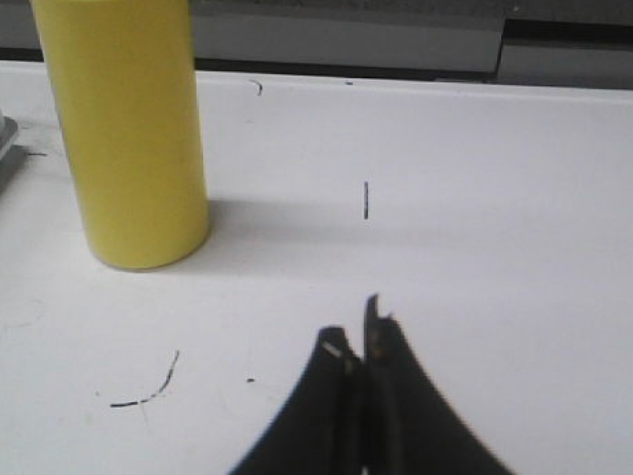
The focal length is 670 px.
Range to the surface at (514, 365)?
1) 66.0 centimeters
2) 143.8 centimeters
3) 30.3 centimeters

3) 30.3 centimeters

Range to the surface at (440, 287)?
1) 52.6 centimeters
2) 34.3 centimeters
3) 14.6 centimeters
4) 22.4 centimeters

2) 34.3 centimeters

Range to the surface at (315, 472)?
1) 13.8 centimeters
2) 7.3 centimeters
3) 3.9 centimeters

2) 7.3 centimeters

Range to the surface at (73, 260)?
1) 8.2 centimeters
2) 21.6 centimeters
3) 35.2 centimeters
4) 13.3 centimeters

3) 35.2 centimeters

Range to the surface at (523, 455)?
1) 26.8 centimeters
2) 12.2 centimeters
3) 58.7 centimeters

1) 26.8 centimeters

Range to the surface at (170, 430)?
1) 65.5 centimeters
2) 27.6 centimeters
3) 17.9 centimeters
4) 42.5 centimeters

2) 27.6 centimeters

